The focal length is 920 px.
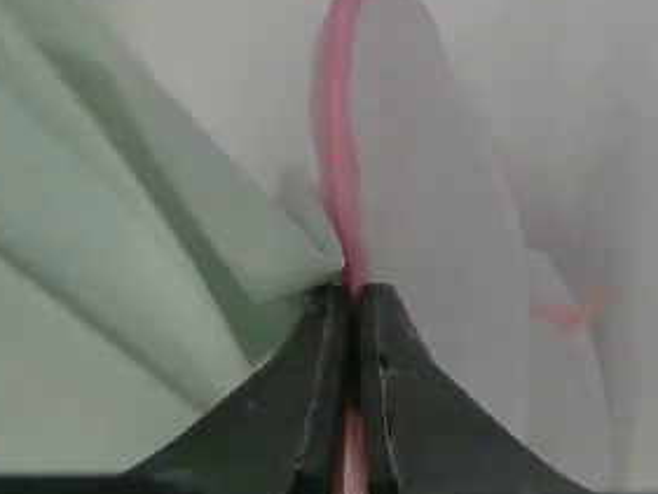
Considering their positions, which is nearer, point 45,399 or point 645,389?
point 45,399

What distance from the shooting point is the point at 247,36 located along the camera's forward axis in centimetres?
49.0

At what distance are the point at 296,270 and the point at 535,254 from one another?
0.25 meters

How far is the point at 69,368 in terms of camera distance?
187 millimetres

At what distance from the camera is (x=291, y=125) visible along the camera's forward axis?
46.2cm

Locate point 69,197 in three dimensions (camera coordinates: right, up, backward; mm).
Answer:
(-50, 10, -178)

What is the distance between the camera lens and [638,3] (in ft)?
1.27

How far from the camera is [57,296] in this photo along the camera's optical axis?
18.4 centimetres

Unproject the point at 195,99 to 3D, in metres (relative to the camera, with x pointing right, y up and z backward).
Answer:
(-0.072, 0.080, -0.497)

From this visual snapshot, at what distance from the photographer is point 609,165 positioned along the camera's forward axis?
37.7 cm

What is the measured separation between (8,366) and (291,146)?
28.7 centimetres

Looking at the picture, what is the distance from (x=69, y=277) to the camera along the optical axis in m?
0.18

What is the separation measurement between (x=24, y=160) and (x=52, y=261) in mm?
20

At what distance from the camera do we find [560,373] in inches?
13.97

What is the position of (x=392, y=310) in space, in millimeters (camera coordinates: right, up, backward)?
(9, -9, -129)

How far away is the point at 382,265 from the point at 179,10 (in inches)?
15.87

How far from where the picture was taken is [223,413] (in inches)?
3.72

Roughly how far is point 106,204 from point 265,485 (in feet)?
0.37

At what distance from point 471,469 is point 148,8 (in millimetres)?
493
